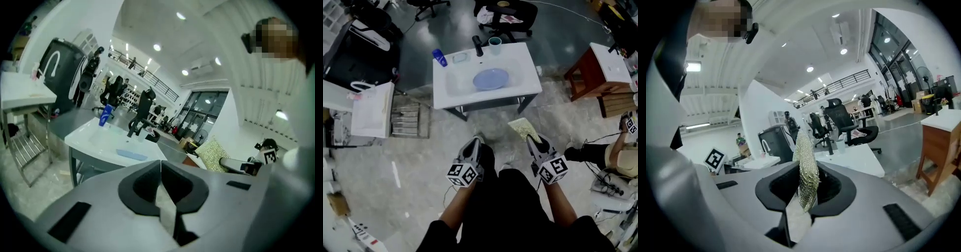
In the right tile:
Q1. Compute the norm of the vector from the mezzanine railing at column 843, row 80 to the point at column 808, row 175.
A1. roughly 6.2 meters

Q2. Report the depth value at the point at column 832, row 78.
A2. roughly 4.9 meters

Q3. Would the mezzanine railing at column 843, row 80 be more than 8.2 meters from the camera in this shot? Answer yes or no.
A3. no

Q4. quick q: the point at column 852, row 70 under 10 meters from the cam? Answer yes or no.
A4. yes

